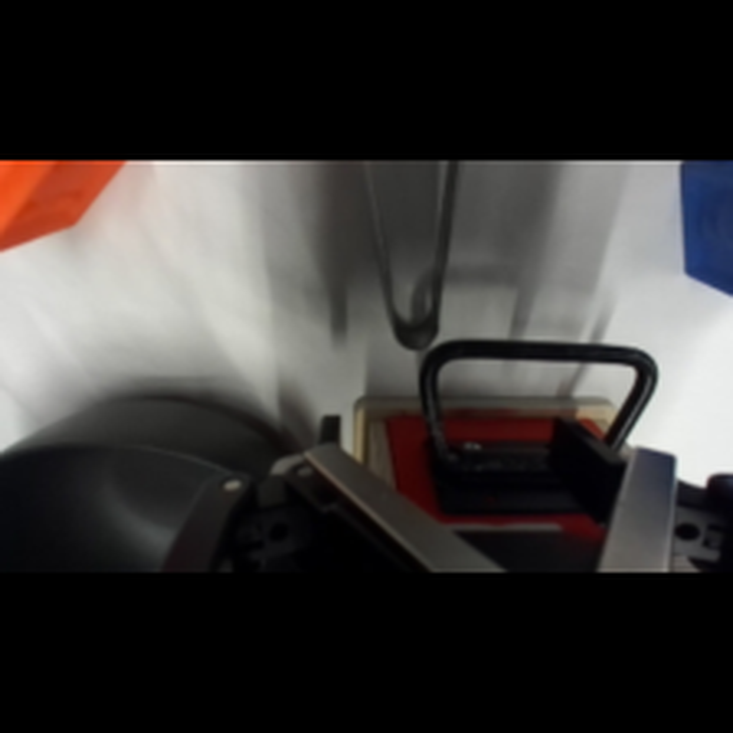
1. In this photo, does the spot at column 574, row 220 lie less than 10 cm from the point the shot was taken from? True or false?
False
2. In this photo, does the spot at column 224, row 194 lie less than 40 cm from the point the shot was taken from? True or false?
True
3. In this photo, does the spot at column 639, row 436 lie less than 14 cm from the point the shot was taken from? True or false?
False
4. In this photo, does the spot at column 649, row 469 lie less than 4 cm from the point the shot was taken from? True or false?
False
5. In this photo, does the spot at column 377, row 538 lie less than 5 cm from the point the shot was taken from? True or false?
False
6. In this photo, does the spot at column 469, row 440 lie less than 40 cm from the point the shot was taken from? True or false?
True
